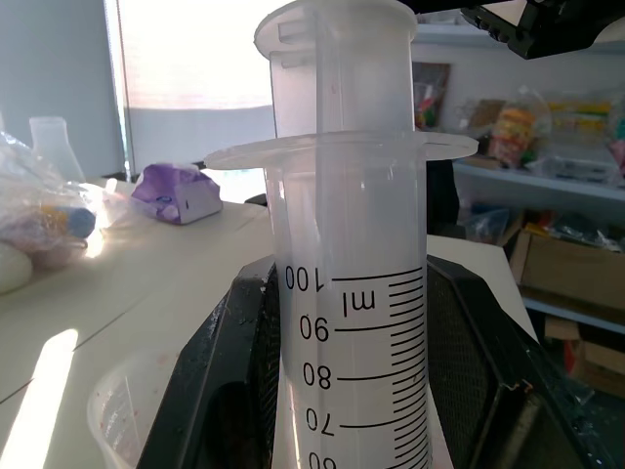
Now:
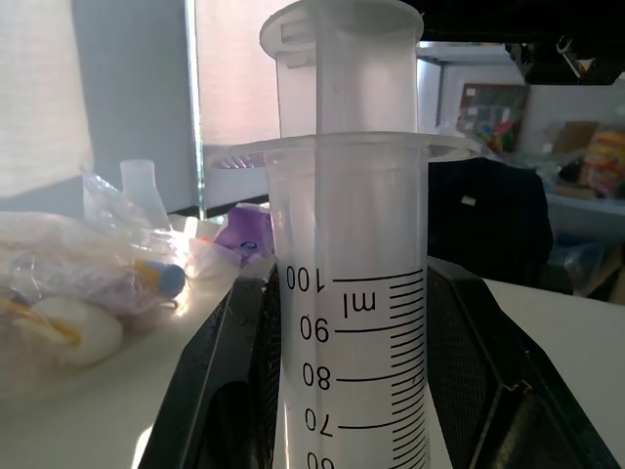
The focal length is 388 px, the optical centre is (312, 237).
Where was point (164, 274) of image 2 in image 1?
[72, 215]
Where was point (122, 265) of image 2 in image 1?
[29, 205]
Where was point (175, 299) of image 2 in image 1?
[85, 240]
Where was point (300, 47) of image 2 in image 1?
moved
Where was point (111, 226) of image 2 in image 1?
[21, 176]
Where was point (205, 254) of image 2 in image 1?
[120, 206]
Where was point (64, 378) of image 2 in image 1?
out of view
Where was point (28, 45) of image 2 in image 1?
out of view
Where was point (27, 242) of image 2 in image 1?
out of view
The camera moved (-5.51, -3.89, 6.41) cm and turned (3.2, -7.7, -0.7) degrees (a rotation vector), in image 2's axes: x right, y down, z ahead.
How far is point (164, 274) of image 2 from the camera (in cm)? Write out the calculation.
Same point in image 1: (72, 215)
Lens distortion: small
Corrected for the turn = (72, 215) rotated by (-3.2, 7.7, 0.7) degrees = (139, 235)
Parallax in y = 235 - 274 = -39 px
Pixels from centre = 235 - 237 = -2 px
Depth = (focal length · move down - pixels from centre · move ahead) / parallax = (388 · (-3.89) - (-2) · 6.41) / (-39) = (-1509.32 - (-12.82)) / (-39) = -1496.5 / (-39) = 38.4 cm
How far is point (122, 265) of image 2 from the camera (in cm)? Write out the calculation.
Same point in image 1: (29, 205)
Lens distortion: small
Corrected for the turn = (29, 205) rotated by (-3.2, 7.7, 0.7) degrees = (103, 226)
Parallax in y = 226 - 265 = -39 px
Pixels from centre = 226 - 237 = -11 px
Depth = (focal length · move down - pixels from centre · move ahead) / parallax = (388 · (-3.89) - (-11) · 6.41) / (-39) = (-1509.32 - (-70.51)) / (-39) = -1438.81 / (-39) = 36.9 cm
